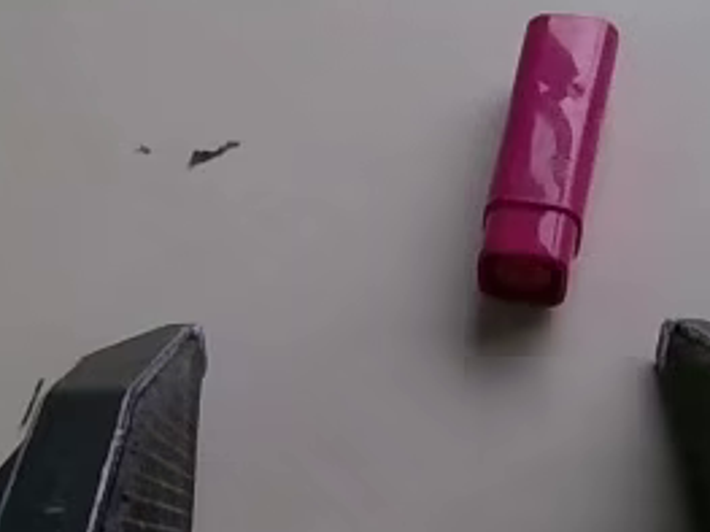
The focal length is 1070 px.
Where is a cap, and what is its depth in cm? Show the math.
Location: (546, 157)
Edges: (519, 301), (572, 14)
Size in the image = √((572 − 519)² + (301 − 14)²) = 292 px
True size ≈ 3.1 cm
Depth = focal length × true size / size in the image = 1070 × 3.1 / 292 = 11.4 cm
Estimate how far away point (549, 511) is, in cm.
10.0
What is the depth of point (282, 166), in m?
0.12
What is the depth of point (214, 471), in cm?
10.6
